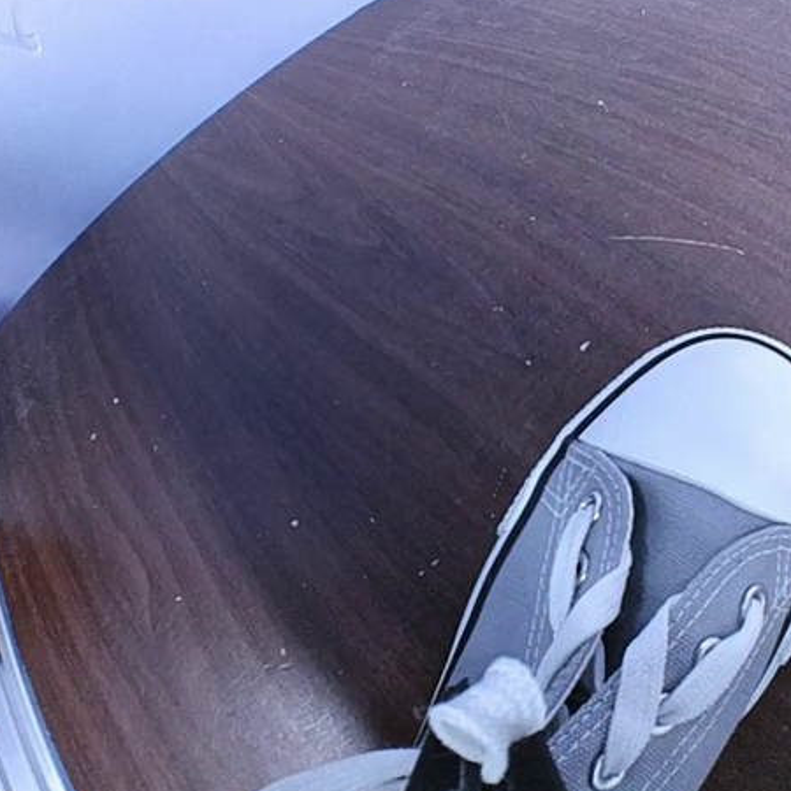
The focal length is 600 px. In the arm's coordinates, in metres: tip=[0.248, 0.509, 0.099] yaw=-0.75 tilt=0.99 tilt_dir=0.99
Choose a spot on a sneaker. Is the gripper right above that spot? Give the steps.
Sneaker: at (649, 587)
Going straight down, the gripper lands at: (556, 714)
Offset right in the picture ≈ 0.029 m
Offset up in the picture ≈ 0.026 m
Picture right, in the arm's axes = (cos(yaw), sin(yaw)) = (cos(-0.75), sin(-0.75)) = (0.732, -0.682)
Picture up, in the arm's axes = (-sin(yaw), cos(yaw)) = (0.682, 0.732)
Move = offset right · picture right + offset up · picture up = 0.029 · (0.732, -0.682) + 0.026 · (0.682, 0.732) = (0.039, -0.001) m
Target = tip + move = (0.248, 0.509) + (0.039, -0.001) = (0.287, 0.508) m
Distance to move = √(0.039² + (-0.001)²) = 0.039 m
Lined up (within 0.02 m)? 0.039 ≥ 0.02, so no
